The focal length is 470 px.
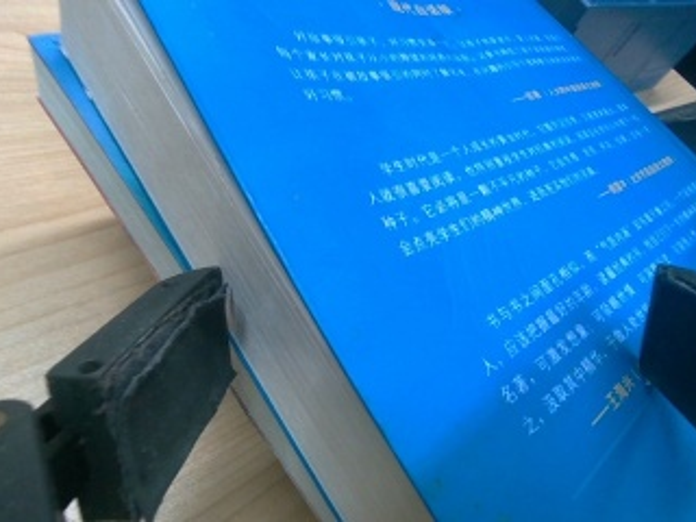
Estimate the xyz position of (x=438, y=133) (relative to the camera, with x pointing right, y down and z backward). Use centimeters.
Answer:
(2.0, -2.8, -10.1)

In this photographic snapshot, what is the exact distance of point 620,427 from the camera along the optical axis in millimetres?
78

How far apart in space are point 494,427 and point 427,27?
0.107m

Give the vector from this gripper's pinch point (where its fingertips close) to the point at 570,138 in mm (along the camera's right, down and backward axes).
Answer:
(48, -43, -24)

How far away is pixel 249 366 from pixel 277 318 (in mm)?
21

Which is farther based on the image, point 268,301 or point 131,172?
point 131,172

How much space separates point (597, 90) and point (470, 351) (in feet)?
0.430

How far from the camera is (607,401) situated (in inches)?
3.16

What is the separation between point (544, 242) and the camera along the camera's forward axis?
0.097m

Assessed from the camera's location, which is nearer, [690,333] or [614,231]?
[690,333]

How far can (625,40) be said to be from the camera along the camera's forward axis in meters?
0.312

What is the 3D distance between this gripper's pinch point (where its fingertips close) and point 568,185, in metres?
0.049

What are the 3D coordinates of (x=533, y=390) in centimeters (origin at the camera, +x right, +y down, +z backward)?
(3.5, 2.4, -8.5)

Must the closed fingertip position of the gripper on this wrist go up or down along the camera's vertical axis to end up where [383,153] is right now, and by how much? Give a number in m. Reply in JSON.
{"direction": "up", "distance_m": 0.027}

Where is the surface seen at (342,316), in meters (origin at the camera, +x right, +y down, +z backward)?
(-0.001, 0.008, -0.070)

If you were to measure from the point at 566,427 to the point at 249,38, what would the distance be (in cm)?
9.6

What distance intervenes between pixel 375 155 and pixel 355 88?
0.018 meters

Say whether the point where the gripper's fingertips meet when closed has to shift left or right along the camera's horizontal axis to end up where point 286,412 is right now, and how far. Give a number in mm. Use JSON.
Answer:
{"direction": "left", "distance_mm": 31}

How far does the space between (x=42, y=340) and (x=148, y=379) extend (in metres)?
0.117

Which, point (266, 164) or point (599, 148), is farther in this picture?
point (599, 148)

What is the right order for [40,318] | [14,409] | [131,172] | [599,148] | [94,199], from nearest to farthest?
[14,409]
[131,172]
[599,148]
[40,318]
[94,199]

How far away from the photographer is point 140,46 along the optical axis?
8.7 cm

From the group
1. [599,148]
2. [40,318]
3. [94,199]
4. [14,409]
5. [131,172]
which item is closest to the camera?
[14,409]

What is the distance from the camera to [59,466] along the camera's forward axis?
57 mm

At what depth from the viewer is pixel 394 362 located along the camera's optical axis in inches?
2.74

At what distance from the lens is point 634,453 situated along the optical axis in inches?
3.01

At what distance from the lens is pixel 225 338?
0.088 m
